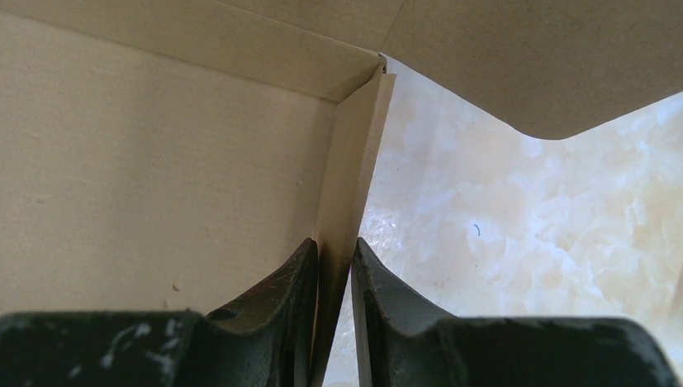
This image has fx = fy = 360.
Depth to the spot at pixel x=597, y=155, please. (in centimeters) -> roughly 19.2 cm
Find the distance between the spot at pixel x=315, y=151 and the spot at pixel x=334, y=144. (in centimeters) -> roughly 1.3 cm
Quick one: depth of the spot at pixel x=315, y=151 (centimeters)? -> roughly 17.2 cm
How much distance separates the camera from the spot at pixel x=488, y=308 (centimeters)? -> roughly 18.9 cm
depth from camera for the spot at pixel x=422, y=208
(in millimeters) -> roughly 182 mm
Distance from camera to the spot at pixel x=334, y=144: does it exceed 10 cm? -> yes
